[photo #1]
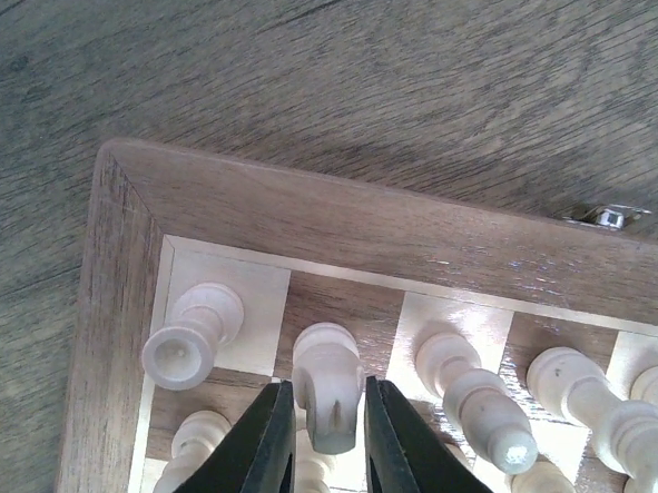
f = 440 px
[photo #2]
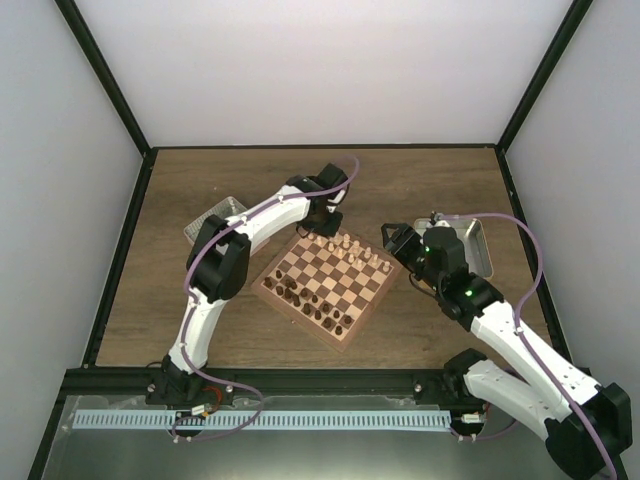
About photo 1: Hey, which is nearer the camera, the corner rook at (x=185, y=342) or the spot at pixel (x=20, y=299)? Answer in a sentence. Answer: Out of the corner rook at (x=185, y=342) and the spot at pixel (x=20, y=299), closest to the camera is the corner rook at (x=185, y=342).
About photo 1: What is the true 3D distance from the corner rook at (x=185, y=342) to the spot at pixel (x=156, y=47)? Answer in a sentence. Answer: The actual distance between the corner rook at (x=185, y=342) and the spot at pixel (x=156, y=47) is close to 9.3 centimetres.
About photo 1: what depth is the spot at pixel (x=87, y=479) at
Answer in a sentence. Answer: Seen from the camera, the spot at pixel (x=87, y=479) lies at a depth of 12.0 centimetres.
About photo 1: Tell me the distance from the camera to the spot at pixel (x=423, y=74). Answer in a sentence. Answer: The camera depth at the spot at pixel (x=423, y=74) is 13.2 centimetres.
